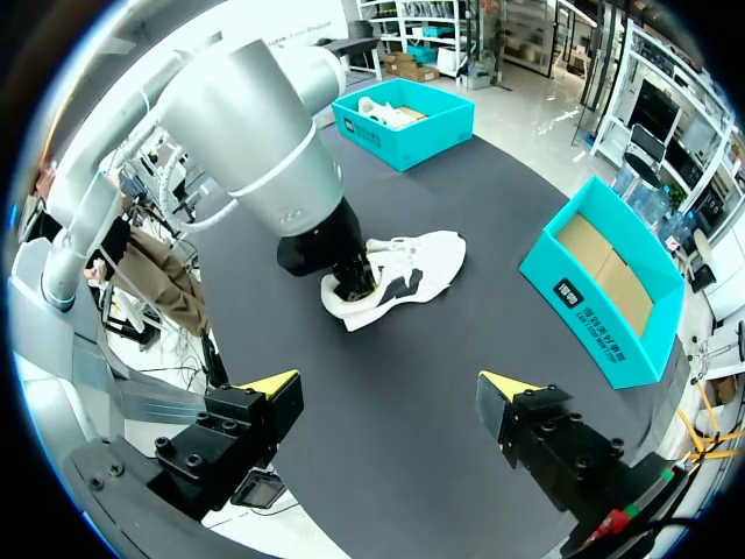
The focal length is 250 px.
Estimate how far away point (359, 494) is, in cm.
32.9
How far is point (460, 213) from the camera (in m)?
0.541
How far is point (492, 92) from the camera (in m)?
2.281
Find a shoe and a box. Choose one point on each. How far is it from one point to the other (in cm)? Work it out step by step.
Shoe: pixel (414, 268), depth ≈ 42.6 cm
Box: pixel (601, 268), depth ≈ 42.8 cm
Offset in the image plane ≈ 46.5 cm
Depth offset = 42.8 − 42.6 = 0.2 cm
Distance = √(offset in the image plane² + depth offset²) = √(46.5² + 0.2²) = 46.5 cm
